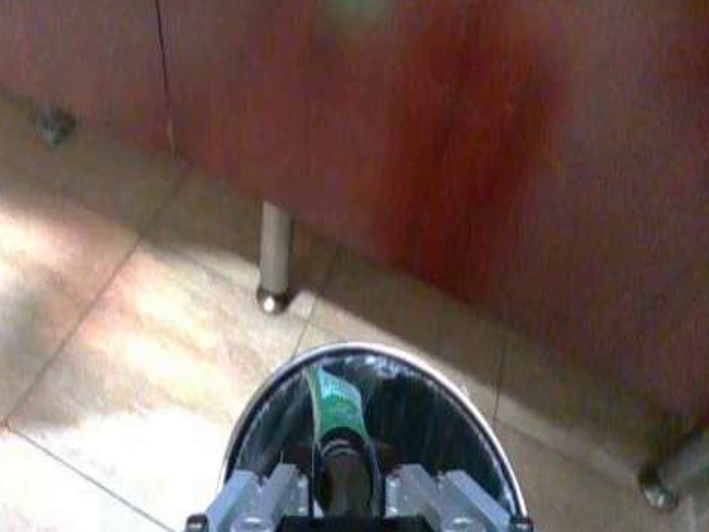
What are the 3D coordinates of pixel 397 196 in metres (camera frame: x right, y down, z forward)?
(0.045, -0.056, 0.543)

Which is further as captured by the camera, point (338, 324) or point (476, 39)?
point (338, 324)

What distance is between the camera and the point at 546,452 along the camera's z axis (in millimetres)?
729

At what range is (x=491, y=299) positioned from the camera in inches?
22.48

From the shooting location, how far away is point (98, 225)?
2.599 ft

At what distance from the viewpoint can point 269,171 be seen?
1.923ft

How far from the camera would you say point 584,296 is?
528mm

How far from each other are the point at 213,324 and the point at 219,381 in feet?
0.254

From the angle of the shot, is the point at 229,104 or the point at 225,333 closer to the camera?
the point at 229,104

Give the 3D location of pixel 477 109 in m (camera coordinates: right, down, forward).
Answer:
(0.111, -0.107, 0.463)

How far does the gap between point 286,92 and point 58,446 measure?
447 mm

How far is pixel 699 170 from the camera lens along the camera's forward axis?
0.427 metres

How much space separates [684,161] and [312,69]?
33.3 cm

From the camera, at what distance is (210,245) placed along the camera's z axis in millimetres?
815

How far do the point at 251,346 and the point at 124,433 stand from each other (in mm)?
202

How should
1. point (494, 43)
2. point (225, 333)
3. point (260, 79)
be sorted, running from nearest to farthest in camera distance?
point (494, 43) → point (260, 79) → point (225, 333)

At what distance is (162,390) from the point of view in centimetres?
66.4

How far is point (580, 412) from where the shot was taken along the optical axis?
779 mm

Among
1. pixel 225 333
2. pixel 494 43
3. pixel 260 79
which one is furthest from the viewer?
pixel 225 333

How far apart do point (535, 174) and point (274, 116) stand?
0.900 ft

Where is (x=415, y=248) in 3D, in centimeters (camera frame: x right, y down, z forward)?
(6.8, -1.4, 57.2)

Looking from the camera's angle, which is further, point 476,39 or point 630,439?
point 630,439

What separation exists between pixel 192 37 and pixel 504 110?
0.327 m
